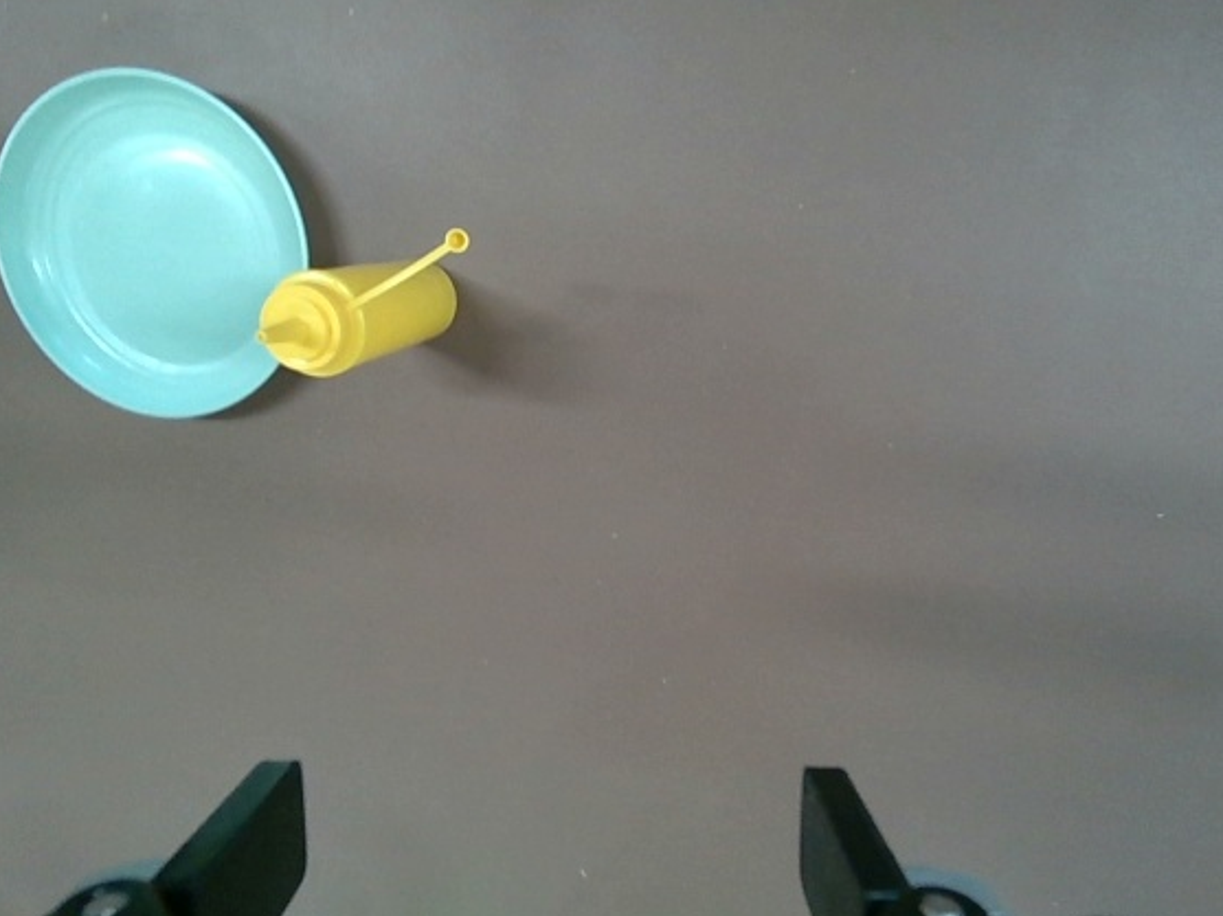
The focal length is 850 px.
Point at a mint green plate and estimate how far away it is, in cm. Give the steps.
Location: (143, 209)
Edges: (97, 395), (191, 84)
Size in the image = sqrt((191 - 97)**2 + (395 - 84)**2) = 325 px
Actual size ~ 19.9 cm
Depth = focal length * actual size / size in the image = 850 * 19.9 / 325 = 52.0 cm
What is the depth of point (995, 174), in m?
0.451
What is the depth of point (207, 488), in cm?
56.6
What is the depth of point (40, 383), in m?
0.560
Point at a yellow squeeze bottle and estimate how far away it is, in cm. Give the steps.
Location: (330, 319)
Edges: (356, 265), (381, 354)
Size in the image = sqrt((381 - 356)**2 + (354 - 265)**2) = 92 px
Actual size ~ 4.3 cm
Depth = focal length * actual size / size in the image = 850 * 4.3 / 92 = 39.7 cm
